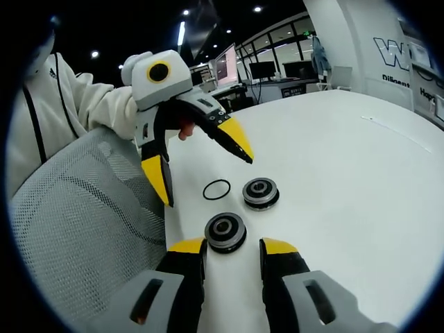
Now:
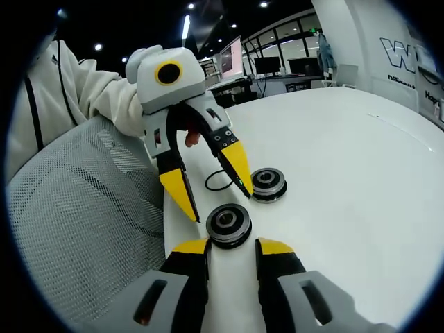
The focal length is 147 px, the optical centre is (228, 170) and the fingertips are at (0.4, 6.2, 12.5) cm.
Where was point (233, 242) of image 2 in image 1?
[230, 247]
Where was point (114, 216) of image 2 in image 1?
[117, 225]
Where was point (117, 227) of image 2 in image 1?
[120, 235]
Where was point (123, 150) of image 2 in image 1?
[120, 159]
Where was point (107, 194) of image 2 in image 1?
[110, 205]
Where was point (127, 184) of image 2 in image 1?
[127, 193]
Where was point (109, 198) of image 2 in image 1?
[112, 208]
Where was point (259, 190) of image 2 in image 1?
[252, 199]
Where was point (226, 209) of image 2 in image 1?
[222, 218]
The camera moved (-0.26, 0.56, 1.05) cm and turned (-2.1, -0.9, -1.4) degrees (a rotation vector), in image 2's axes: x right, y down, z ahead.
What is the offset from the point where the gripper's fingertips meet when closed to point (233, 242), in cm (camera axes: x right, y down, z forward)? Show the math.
In image 1: (230, 247)
Lens distortion: small
Without the rotation = (230, 247) rotated by (2.1, 0.9, 1.4) degrees = (230, 240)
Disparity in x = 230 - 233 = -3 px, too small to triangulate
Depth by eye ≈ 11.5 cm
Right of the camera ≈ 0.5 cm
Down from the camera ≈ 6.1 cm
From the fingertips = (right, down, depth) - fingertips = (0.5, 6.1, 11.5) - (0.4, 6.2, 12.5) = (0.1, -0.1, -1.0) cm
Would the fingertips close on that exact spot? yes
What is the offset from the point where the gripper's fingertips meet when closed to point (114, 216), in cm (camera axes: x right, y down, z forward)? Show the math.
In image 1: (117, 225)
Lens distortion: too large to triangulate
Depth by eye ≈ 14.5 cm
Right of the camera ≈ -15.1 cm
Down from the camera ≈ 6.1 cm
From the fingertips = (right, down, depth) - fingertips = (-15.1, 6.1, 14.5) - (0.4, 6.2, 12.5) = (-15.5, -0.1, 2.0) cm
Would the fingertips close on that exact spot? no
